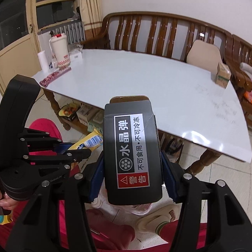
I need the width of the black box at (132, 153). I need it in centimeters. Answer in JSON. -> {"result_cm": 5.0}
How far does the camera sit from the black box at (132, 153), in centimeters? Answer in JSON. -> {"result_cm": 10.1}
